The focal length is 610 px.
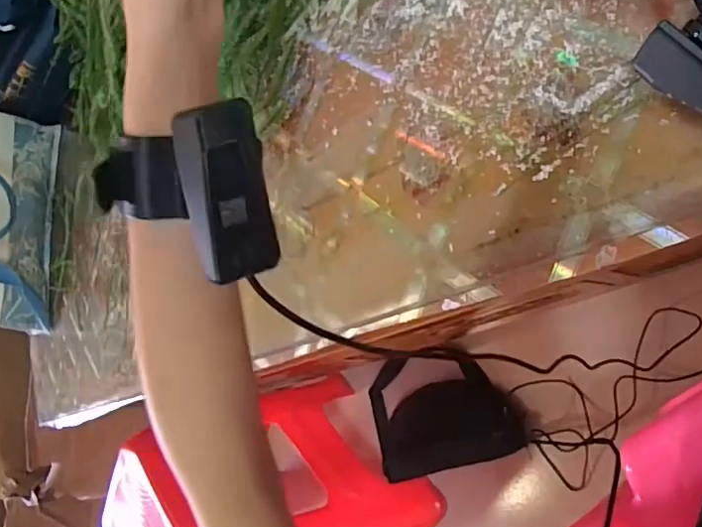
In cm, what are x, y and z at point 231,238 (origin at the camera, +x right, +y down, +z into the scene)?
(-4.8, -0.9, 24.0)

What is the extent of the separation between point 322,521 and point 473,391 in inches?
12.76

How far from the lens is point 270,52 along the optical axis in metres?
0.51

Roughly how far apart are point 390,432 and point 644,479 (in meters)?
0.62

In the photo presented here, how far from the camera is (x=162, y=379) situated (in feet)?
0.92

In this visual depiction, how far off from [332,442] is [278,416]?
10.5cm

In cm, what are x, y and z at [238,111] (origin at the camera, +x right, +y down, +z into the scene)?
(-4.7, -5.7, 23.4)

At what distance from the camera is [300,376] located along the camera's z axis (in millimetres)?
1136

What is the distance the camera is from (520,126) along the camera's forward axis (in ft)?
1.09

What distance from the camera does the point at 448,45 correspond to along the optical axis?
0.38 meters

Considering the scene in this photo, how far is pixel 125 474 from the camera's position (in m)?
0.85

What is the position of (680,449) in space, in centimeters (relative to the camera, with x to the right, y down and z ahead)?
(26.9, 16.5, 44.5)

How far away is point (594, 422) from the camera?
78.2cm

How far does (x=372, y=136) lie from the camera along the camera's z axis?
16.40 inches

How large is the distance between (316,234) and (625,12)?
26.2 centimetres

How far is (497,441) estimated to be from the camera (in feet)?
2.89

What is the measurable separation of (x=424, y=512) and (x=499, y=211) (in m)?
0.78

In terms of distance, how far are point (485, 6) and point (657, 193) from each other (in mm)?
168
